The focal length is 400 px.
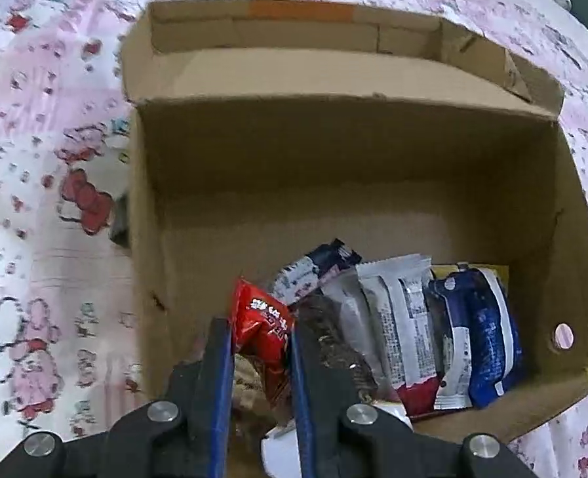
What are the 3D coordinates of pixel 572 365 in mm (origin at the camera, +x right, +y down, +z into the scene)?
(209, 93, 238)

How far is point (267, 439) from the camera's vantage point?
6.52 inches

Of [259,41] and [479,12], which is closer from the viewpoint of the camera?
[259,41]

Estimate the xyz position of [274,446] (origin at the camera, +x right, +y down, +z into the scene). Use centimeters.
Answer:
(-0.7, 9.2, 16.2)

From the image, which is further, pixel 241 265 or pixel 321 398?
pixel 241 265

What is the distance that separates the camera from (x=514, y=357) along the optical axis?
242mm

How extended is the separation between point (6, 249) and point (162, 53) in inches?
7.96

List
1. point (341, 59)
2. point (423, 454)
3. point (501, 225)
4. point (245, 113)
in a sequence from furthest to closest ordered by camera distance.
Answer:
point (501, 225), point (341, 59), point (245, 113), point (423, 454)

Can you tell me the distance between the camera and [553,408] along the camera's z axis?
18.3cm

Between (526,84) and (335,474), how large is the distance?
31.5cm

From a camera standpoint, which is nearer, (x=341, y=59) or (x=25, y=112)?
(x=341, y=59)

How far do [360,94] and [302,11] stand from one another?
0.183m

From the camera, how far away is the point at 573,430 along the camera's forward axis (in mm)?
252

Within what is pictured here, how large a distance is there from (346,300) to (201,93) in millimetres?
154

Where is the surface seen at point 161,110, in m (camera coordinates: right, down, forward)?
(-0.061, -0.061, 0.176)

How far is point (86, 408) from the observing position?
0.212m

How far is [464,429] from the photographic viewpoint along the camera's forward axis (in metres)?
0.195

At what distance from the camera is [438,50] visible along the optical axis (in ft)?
1.207

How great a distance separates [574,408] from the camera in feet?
0.858

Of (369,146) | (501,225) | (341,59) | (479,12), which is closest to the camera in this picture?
(369,146)

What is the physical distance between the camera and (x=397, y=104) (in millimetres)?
205

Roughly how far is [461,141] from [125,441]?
0.861ft

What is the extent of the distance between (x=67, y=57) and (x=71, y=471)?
0.439 meters
